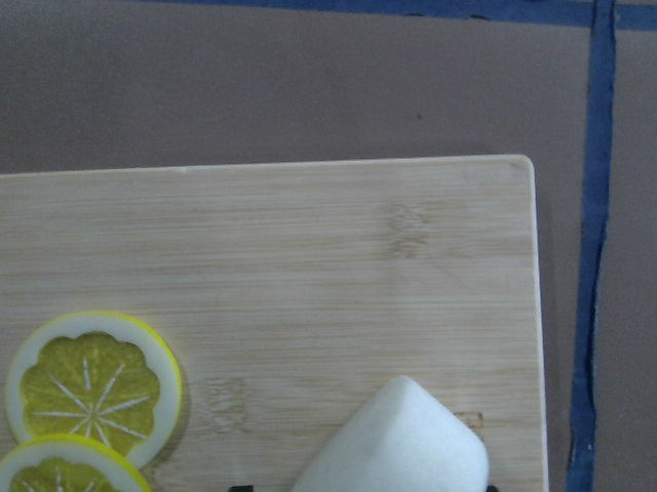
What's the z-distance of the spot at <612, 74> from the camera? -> Maybe 6.9 inches.
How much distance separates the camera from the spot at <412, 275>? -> Roughly 6.2 inches from the viewpoint.
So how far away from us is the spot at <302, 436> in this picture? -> The depth is 6.2 inches.
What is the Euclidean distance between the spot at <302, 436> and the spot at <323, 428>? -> Around 0.3 inches.
